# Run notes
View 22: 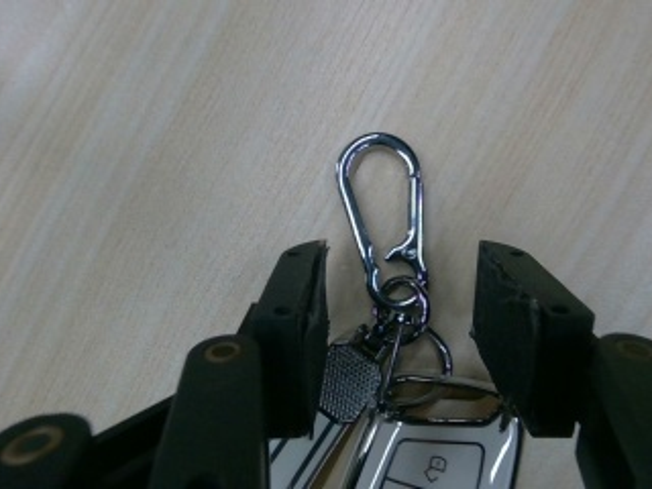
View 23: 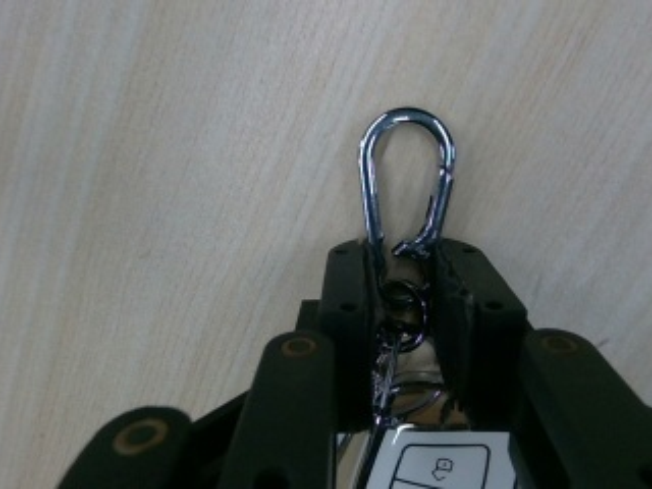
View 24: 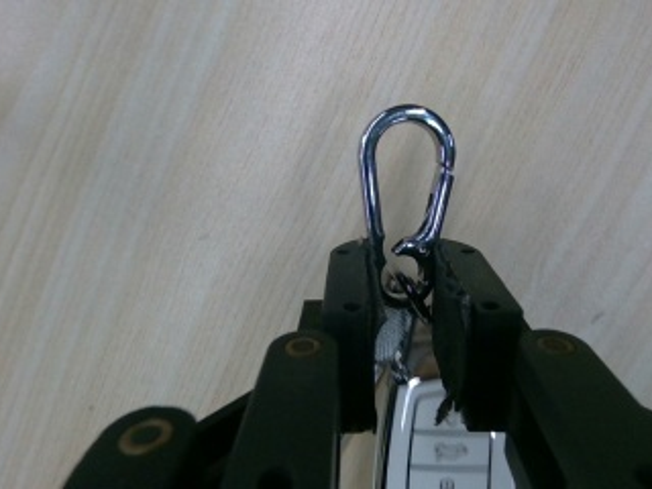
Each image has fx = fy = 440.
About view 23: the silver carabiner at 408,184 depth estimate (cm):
10.2
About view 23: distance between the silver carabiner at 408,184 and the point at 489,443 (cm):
5.7
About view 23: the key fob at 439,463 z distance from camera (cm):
8.4
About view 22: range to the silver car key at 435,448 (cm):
10.4
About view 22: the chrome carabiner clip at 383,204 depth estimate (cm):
12.0
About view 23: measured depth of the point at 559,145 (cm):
9.7
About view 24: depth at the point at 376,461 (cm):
11.6
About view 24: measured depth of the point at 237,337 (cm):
14.1
